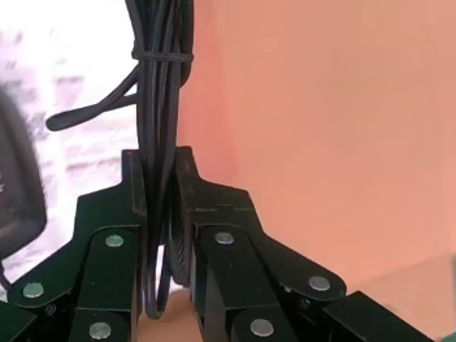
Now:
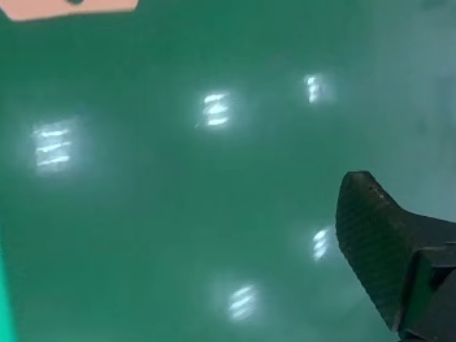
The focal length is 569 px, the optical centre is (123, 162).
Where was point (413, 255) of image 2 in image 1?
on the gripper
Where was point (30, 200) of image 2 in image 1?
out of view
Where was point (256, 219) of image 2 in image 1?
out of view
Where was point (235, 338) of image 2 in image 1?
out of view
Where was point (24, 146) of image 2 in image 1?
out of view
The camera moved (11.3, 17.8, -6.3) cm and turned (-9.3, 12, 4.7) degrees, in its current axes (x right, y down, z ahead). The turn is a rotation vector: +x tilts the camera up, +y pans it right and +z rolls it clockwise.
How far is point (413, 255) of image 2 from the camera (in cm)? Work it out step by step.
Same point in image 1: it moves with the camera, so can't triangulate
Depth by eye ≈ 11.2 cm
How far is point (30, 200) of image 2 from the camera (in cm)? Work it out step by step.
Same point in image 1: out of view, so can't triangulate
Depth by eye ≈ 49.3 cm
